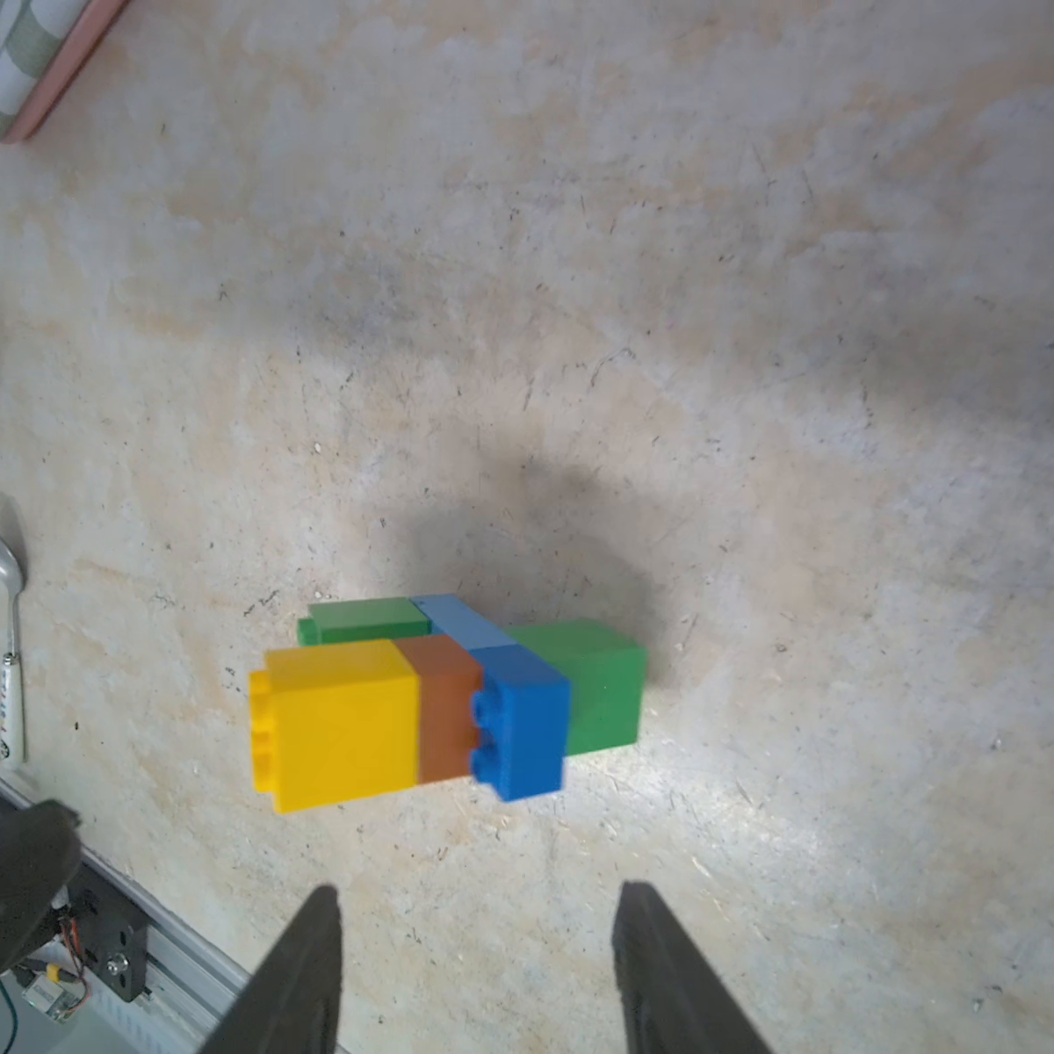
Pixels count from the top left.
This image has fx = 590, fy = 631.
(1) If I'm looking through this camera, how far away is the yellow brick at pixel (335, 696)? Answer in millimetres.
Solution: 145 millimetres.
(2) Determine whether the yellow brick at pixel (335, 696) is narrower than 80 millimetres.
Solution: Yes.
(3) Which is closest to the camera between the green brick at pixel (383, 620) and the spoon?
Solution: The green brick.
(4) If I drew a straight line from the spoon at pixel (2, 558) to the yellow brick at pixel (335, 696), how long would it be? Answer in millimetres.
Solution: 407 millimetres.
